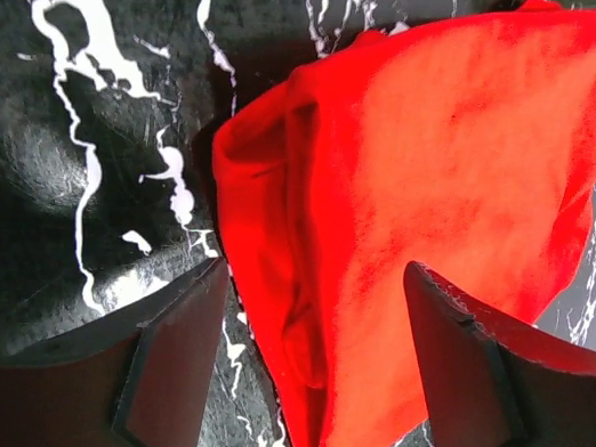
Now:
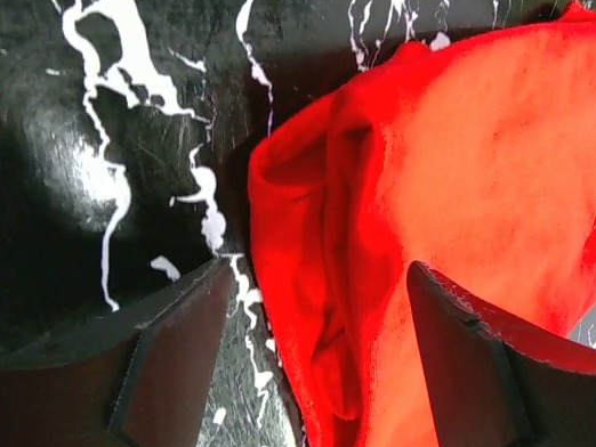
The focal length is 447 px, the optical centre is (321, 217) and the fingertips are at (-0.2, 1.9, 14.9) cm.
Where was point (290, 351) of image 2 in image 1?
[261, 324]
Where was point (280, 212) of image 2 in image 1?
[243, 188]
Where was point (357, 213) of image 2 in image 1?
[314, 188]
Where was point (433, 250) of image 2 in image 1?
[392, 226]
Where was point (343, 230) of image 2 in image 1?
[304, 206]
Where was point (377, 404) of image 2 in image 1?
[341, 371]
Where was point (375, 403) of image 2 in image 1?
[339, 370]
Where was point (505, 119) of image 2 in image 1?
[462, 102]
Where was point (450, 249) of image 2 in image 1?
[410, 225]
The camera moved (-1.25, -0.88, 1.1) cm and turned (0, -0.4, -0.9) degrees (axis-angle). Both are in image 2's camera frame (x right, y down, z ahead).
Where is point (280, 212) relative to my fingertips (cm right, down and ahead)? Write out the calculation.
In image 1: (243, 188)
Lens distortion: small
Without the rotation = (243, 188) rotated by (0, 0.4, 0.9) degrees = (247, 187)
Disparity in x = 247 − 280 = -33 px
Pixels from centre = 247 − 321 = -74 px
Depth = (focal length × move right − pixels from centre × move ahead) / disparity = (447 × (-1.25) − (-74) × 1.1) / (-33) = (-558.75 − (-81.4)) / (-33) = -477.35 / (-33) = 14.5 cm
Right of the camera = (x − centre x) × depth / focal length = (280 − 321) × 14.5 / 447 = -1.3 cm
Down from the camera = (y − centre y) × depth / focal length = (212 − 217) × 14.5 / 447 = -0.2 cm
From the fingertips = (right, down, depth) − fingertips = (-1.3, -0.2, 14.5) − (-0.2, 1.9, 14.9) = (-1.1, -2.1, -0.4) cm
Would the fingertips close on that exact spot? maybe
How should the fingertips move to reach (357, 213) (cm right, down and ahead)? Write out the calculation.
In image 1: (314, 188)
Lens distortion: small
Without the rotation = (314, 188) rotated by (0, 0.4, 0.9) degrees = (318, 188)
Disparity in x = 318 − 357 = -39 px
Pixels from centre = 318 − 321 = -3 px
Depth = (focal length × move right − pixels from centre × move ahead) / disparity = (447 × (-1.25) − (-3) × 1.1) / (-39) = (-558.75 − (-3.3)) / (-39) = -555.45 / (-39) = 14.2 cm
Right of the camera = (x − centre x) × depth / focal length = (357 − 321) × 14.2 / 447 = 1.1 cm
Down from the camera = (y − centre y) × depth / focal length = (213 − 217) × 14.2 / 447 = -0.1 cm
From the fingertips = (right, down, depth) − fingertips = (1.1, -0.1, 14.2) − (-0.2, 1.9, 14.9) = (1.3, -2.0, -0.7) cm
Would the fingertips close on that exact spot? no
